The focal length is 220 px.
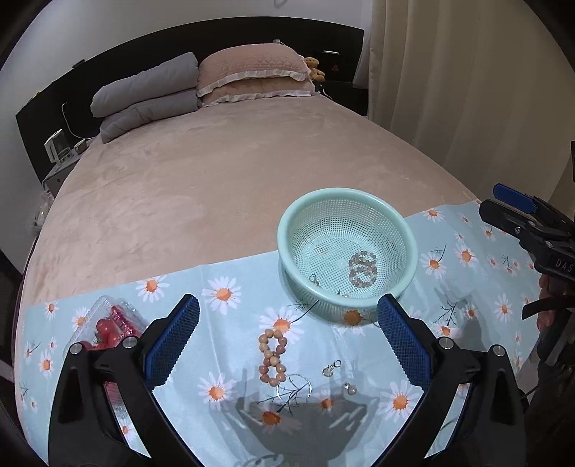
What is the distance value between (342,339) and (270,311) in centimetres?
11.1

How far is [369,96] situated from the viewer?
1.362 metres

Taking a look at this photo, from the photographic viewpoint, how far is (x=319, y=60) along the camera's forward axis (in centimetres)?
133.3

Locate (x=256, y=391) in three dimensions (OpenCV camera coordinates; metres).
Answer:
(-0.038, 0.200, 0.228)

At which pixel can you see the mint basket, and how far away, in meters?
(408,229), 0.313 meters

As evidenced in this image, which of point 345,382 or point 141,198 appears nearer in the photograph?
point 345,382

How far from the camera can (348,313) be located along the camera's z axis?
0.309 m

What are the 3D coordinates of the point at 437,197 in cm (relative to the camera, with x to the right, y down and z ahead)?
(41.7, -10.2, 50.6)

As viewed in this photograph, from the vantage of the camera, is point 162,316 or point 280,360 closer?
point 280,360

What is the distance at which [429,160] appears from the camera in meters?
0.677

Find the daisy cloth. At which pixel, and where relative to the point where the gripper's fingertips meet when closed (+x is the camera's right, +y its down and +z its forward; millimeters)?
[223,273], offset (-101, 28, 208)

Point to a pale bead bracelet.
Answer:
(363, 268)

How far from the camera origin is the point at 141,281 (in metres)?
0.319

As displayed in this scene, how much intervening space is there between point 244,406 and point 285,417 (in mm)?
52

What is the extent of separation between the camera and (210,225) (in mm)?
409

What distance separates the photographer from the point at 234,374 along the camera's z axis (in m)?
0.240

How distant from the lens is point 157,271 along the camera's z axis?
0.335 meters

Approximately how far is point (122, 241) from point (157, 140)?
558mm

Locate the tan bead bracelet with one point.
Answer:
[272, 356]

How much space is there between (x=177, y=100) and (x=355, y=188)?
1041mm
